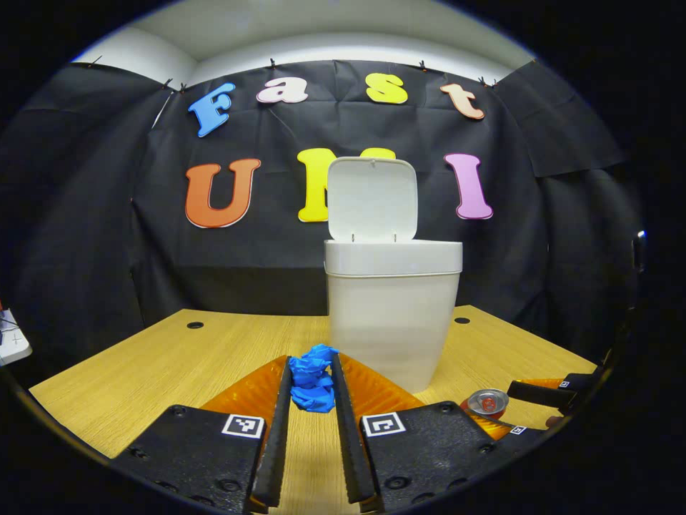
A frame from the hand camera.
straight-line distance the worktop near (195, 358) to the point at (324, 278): 19 inches
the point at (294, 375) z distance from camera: 4 inches
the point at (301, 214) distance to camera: 29 inches
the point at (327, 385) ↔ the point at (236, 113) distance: 41 inches
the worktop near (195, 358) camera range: 16 inches
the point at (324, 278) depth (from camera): 30 inches
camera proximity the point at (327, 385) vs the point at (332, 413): the point at (327, 385)
